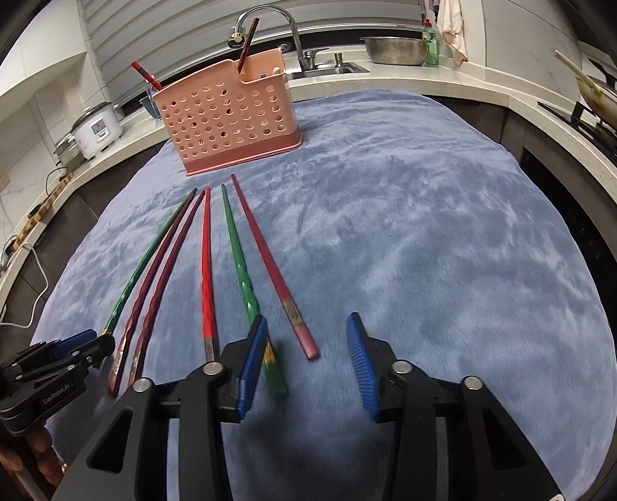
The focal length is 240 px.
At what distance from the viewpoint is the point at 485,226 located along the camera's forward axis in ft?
0.506

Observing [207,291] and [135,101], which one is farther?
[135,101]

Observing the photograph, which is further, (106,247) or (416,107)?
(416,107)

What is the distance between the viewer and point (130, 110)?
98.0cm

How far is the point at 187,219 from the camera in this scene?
240 millimetres

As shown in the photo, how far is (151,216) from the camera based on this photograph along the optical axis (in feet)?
0.892

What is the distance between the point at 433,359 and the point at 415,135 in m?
0.281

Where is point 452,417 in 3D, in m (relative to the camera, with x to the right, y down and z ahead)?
(0.049, 0.056, 0.058)

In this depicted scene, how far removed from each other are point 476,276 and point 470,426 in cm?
11.2

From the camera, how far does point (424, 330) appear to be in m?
0.120

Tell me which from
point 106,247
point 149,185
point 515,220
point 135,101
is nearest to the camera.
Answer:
point 515,220

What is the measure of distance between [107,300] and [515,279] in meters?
0.354

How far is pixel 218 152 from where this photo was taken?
0.306m

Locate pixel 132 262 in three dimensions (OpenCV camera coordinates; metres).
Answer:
(-0.192, 0.011, 0.217)

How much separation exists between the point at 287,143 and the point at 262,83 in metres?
0.090

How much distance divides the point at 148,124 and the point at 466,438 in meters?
1.128

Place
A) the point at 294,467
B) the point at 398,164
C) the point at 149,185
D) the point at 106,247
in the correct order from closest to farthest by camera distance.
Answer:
the point at 294,467
the point at 398,164
the point at 106,247
the point at 149,185

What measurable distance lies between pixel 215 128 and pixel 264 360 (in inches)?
11.42

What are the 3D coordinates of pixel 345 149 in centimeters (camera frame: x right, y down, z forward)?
(4.3, -11.8, 26.7)

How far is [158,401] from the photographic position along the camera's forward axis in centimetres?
6.0

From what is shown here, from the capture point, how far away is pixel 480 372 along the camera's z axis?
3.72 inches

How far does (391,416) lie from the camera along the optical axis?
0.061m

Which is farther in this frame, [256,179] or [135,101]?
[135,101]
